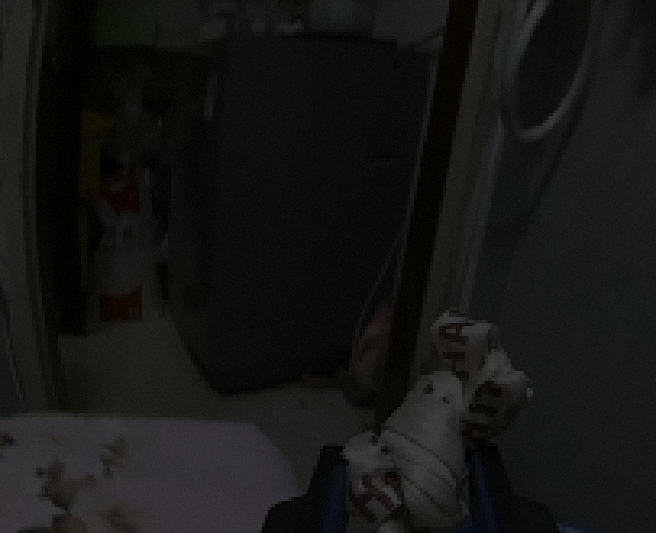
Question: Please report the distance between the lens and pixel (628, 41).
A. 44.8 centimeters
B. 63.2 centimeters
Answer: B

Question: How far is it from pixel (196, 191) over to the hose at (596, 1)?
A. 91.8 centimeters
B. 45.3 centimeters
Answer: A

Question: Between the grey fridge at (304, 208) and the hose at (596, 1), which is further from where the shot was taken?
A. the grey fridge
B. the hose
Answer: A

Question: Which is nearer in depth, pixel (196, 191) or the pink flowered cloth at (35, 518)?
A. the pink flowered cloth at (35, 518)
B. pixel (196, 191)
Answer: A

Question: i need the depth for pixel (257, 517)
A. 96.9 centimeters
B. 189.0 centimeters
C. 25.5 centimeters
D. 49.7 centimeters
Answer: C

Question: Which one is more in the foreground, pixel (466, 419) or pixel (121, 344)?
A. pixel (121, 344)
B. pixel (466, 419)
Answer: B

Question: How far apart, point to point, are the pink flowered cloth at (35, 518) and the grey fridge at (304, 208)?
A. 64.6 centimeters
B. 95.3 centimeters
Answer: B

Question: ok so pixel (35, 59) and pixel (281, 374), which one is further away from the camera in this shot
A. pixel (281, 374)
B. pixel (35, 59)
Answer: A

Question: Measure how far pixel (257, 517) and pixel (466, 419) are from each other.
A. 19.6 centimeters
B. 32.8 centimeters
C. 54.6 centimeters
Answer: A

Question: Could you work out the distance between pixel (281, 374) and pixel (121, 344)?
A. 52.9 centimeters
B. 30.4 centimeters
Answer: A

